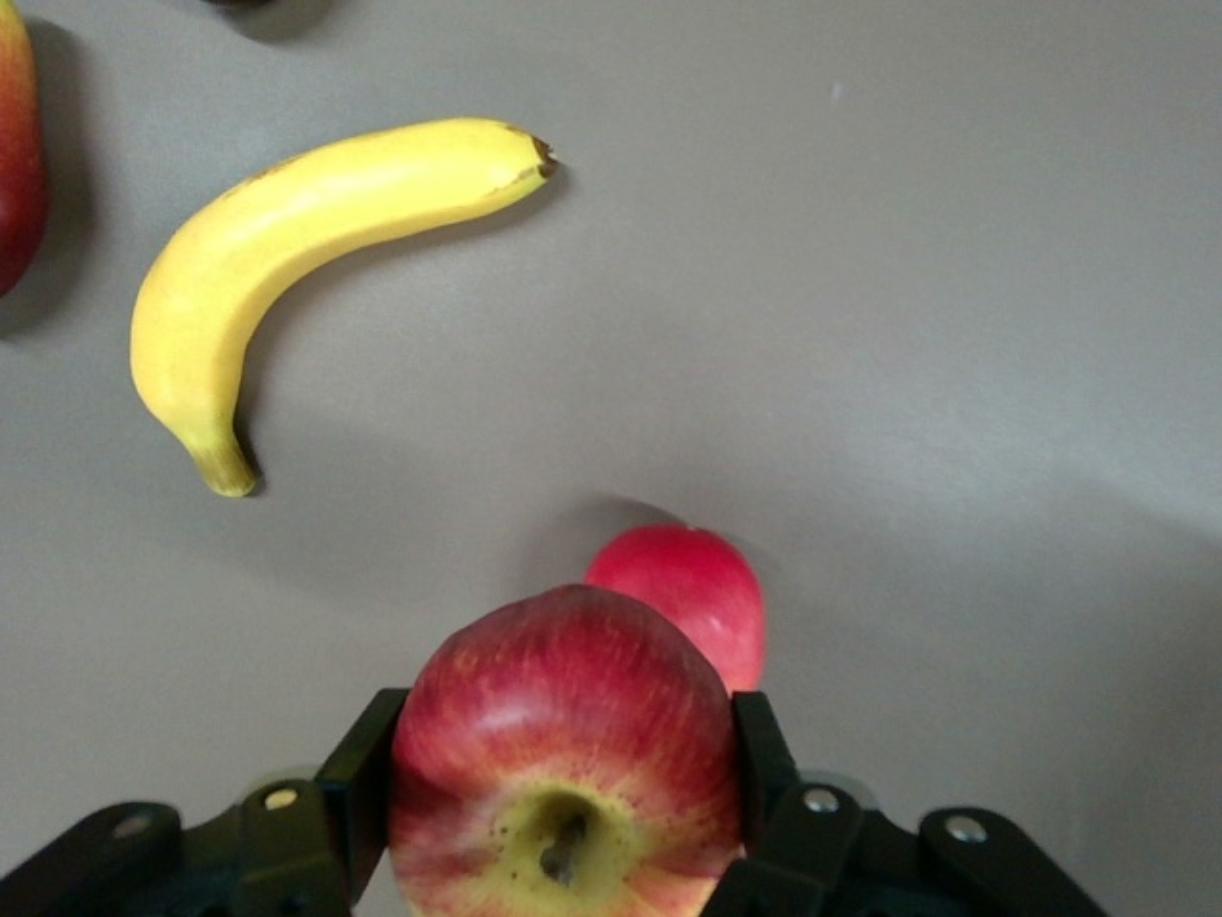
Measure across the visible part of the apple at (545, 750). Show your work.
True span ≈ 6.2 cm
Edge pixels: (394, 750), (736, 750)
Span in pixels = 736 - 394 = 342 px
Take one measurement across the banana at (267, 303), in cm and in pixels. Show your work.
True span ≈ 15.8 cm
Edge pixels: (158, 419), (442, 120)
Span in pixels = √((442 - 158)² + (419 - 120)²) = 412 px
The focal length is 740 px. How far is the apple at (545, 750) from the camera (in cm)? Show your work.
Depth = focal length · true span / span in pixels = 740 · 6.2 / 342 = 13.4 cm
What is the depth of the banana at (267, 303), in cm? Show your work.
Depth = focal length · true span / span in pixels = 740 · 15.8 / 412 = 28.4 cm
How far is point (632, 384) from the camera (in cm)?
31.4
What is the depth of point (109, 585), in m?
0.319
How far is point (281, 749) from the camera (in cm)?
33.2
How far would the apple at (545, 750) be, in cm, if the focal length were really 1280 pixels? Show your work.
Depth = focal length · true span / span in pixels = 1280 · 6.2 / 342 = 23.2 cm
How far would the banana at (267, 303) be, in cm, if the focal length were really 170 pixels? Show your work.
Depth = focal length · true span / span in pixels = 170 · 15.8 / 412 = 6.5 cm
